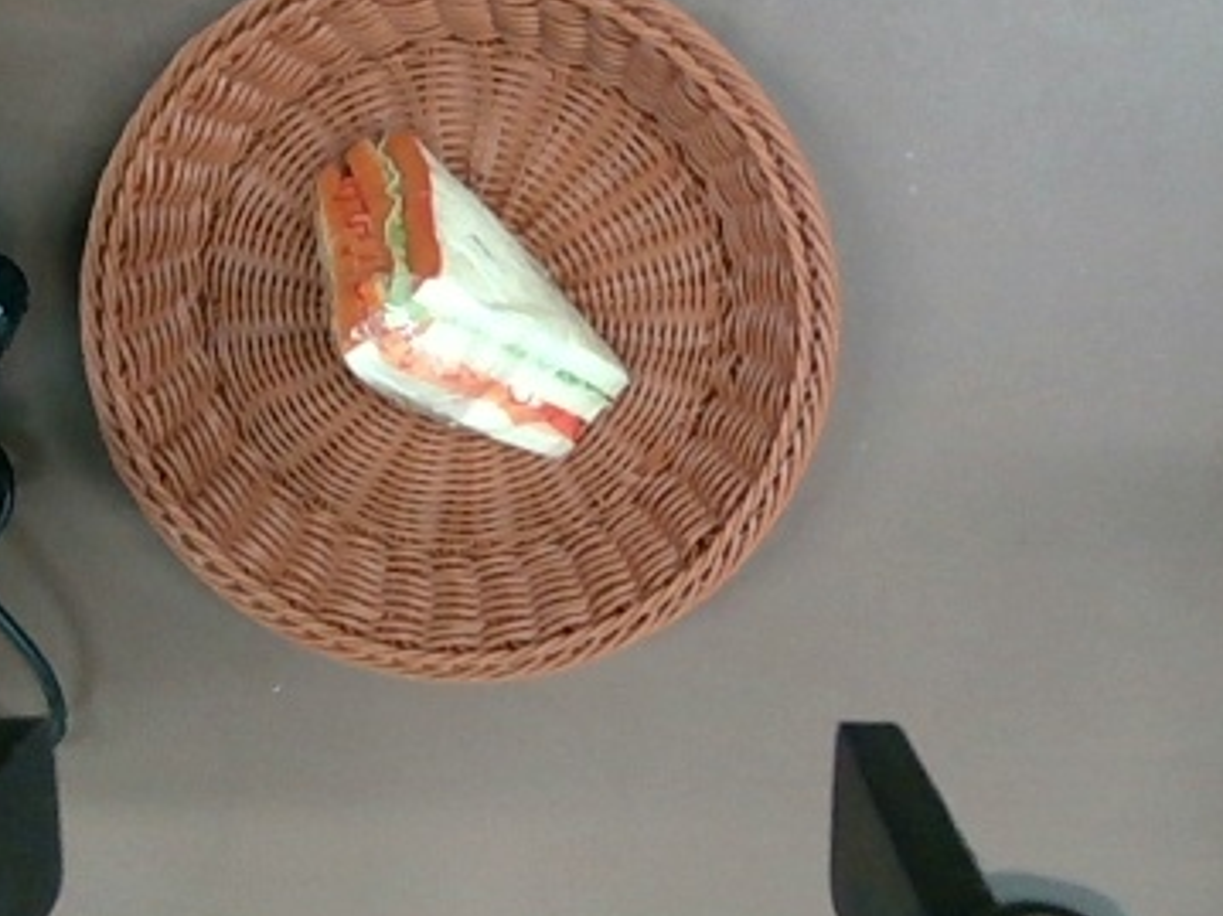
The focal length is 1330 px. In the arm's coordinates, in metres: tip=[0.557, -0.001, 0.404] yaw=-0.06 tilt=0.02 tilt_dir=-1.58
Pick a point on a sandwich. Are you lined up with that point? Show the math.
Sandwich: at (468, 311)
Where the gripper would land: (513, 309)
Error right in the image ≈ -0.015 m
Error up in the image ≈ 0.003 m
Image right, in the arm's axes = (cos(yaw), sin(yaw)) = (cos(-0.06), sin(-0.06)) = (0.998, -0.060)
Image up, in the arm's axes = (-sin(yaw), cos(yaw)) = (0.060, 0.998)
Move = error right × image right + error up × image up = -0.015 × (0.998, -0.060) + 0.003 × (0.060, 0.998) = (-0.015, 0.004) m
Goal = tip + move = (0.557, -0.001) + (-0.015, 0.004) = (0.542, 0.003) m
Length of the move = √((-0.015)² + 0.004²) = 0.016 m
Lined up (within 0.02 m)? 0.016 < 0.02, so yes
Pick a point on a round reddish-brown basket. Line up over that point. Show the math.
Round reddish-brown basket: at (717, 471)
Where the gripper would land: (513, 309)
Error right in the image ≈ 0.080 m
Error up in the image ≈ -0.080 m
Image right, in the arm's axes = (cos(yaw), sin(yaw)) = (cos(-0.06), sin(-0.06)) = (0.998, -0.060)
Image up, in the arm's axes = (-sin(yaw), cos(yaw)) = (0.060, 0.998)
Move = error right × image right + error up × image up = 0.080 × (0.998, -0.060) + (-0.080) × (0.060, 0.998) = (0.075, -0.085) m
Goal = tip + move = (0.557, -0.001) + (0.075, -0.085) = (0.632, -0.086) m
Length of the move = √(0.075² + (-0.085)²) = 0.113 m
Lined up already (within 0.02 m)? 0.113 ≥ 0.02, so no
